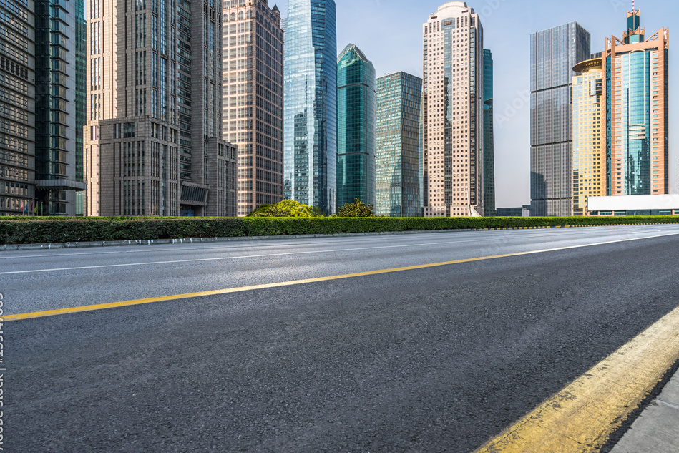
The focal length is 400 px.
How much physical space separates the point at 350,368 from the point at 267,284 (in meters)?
3.22

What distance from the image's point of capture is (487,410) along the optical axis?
2.12 metres

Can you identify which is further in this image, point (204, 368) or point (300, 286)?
point (300, 286)

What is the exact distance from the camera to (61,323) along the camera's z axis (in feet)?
11.9

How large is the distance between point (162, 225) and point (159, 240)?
1.09 m

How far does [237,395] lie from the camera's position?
7.29 feet

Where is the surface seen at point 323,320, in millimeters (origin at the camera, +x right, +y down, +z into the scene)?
(-147, 873, 3754)

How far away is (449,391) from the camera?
2.33m

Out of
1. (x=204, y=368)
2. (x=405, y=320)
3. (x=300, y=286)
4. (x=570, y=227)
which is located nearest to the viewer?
(x=204, y=368)

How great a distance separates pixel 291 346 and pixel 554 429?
5.81 ft

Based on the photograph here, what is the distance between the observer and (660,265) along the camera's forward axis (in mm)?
8481

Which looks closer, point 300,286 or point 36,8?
point 300,286

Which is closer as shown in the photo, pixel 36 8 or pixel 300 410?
pixel 300 410

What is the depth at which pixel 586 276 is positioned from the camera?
22.1 feet

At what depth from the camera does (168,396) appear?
2.20 metres

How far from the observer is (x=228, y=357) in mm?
2803

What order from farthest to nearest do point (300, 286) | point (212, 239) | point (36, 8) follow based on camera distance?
point (36, 8), point (212, 239), point (300, 286)

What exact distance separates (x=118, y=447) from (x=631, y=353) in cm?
343

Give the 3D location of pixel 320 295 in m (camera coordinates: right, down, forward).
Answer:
(-0.23, 0.83, 4.90)

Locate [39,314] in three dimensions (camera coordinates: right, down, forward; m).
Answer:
(-2.91, 0.85, 3.94)

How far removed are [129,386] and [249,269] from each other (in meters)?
5.07

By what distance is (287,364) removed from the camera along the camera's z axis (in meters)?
2.68

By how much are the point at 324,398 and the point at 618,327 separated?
314cm
